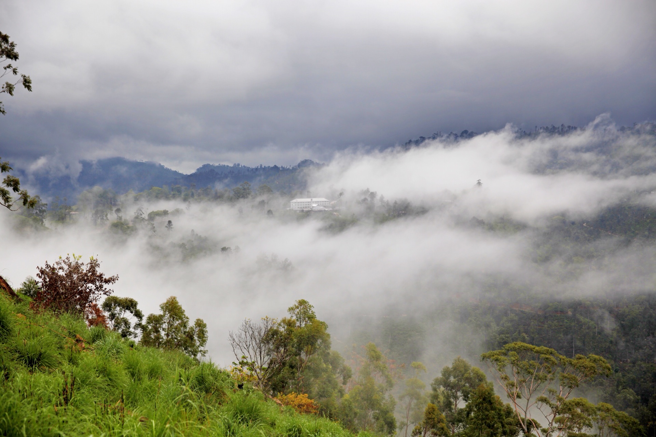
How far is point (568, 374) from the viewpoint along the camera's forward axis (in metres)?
25.7

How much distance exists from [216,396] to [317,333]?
785 inches

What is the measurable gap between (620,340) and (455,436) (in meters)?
68.0

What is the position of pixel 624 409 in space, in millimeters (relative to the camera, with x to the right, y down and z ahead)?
(46807, 30188, 48000)

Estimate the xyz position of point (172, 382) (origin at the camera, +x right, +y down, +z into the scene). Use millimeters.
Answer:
(-2362, 2497, 4613)

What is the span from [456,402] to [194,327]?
2804 centimetres

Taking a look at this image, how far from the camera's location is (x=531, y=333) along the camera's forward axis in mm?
73438

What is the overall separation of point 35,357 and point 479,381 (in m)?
36.8

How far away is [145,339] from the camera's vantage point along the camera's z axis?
76.0 ft

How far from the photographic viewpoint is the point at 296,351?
2498cm

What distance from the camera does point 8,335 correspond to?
4.94m

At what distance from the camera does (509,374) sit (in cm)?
6488

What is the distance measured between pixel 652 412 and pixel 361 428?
150ft

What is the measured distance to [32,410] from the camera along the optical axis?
3.11 metres

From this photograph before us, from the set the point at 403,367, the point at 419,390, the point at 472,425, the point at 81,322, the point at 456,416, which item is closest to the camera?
the point at 81,322

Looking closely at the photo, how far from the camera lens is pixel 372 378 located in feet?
112

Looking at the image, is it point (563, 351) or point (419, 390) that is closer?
point (419, 390)

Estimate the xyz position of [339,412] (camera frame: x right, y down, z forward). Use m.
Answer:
(0.99, 16.89, 26.39)

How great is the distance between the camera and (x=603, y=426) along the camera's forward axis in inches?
968

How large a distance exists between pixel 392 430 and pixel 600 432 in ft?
54.6

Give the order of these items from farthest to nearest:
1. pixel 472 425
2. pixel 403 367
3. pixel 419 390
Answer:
pixel 403 367, pixel 419 390, pixel 472 425

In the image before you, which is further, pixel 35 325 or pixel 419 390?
pixel 419 390

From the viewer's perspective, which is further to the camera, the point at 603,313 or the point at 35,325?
the point at 603,313
